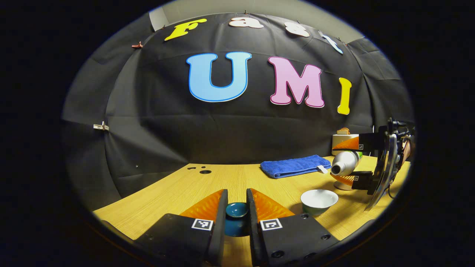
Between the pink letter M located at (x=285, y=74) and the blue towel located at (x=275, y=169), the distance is 537 millimeters.
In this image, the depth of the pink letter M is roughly 505 millimeters.
